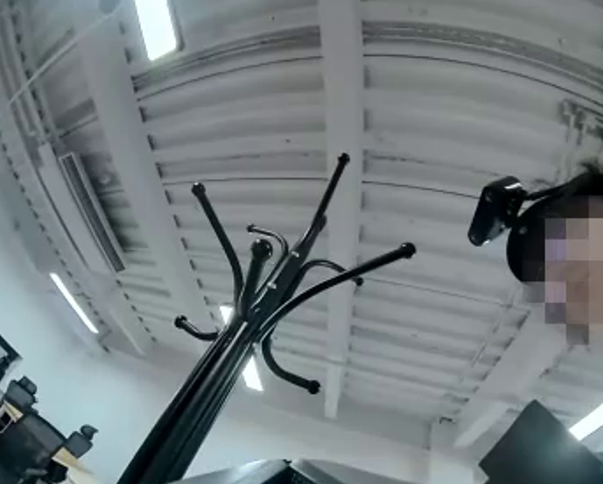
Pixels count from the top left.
Input: Let me know the depth of the spot at pixel <225, 183>.
Output: 7.1 feet from the camera.
Input: Estimate the distance between the camera and the spot at pixel <375, 462>.
Output: It's about 7.8 feet away.
Input: Find how much deeper the spot at pixel <81, 205> is than the spot at pixel <217, 374> in this image.
Output: It's 6.9 feet deeper.
Input: Work out how far the spot at pixel <322, 449> is from the camera's viewpoint.
Output: The spot at pixel <322, 449> sits about 8.3 feet away.
Input: If I'm looking through this camera, how far away is the spot at pixel <53, 331>?
Output: Close to 11.6 feet.
Input: i need the depth for the spot at pixel <104, 328>
Output: Maybe 13.6 feet.
